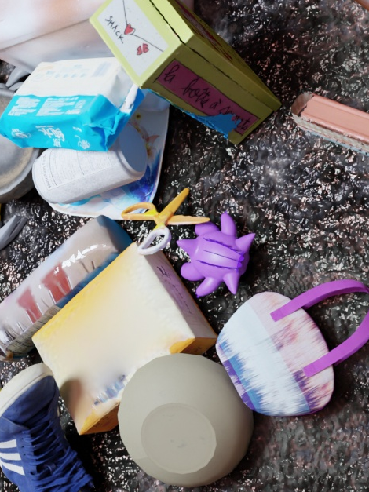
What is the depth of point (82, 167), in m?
0.880
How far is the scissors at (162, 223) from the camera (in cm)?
86.3
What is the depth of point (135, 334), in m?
0.829
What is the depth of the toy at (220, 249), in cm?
83.3
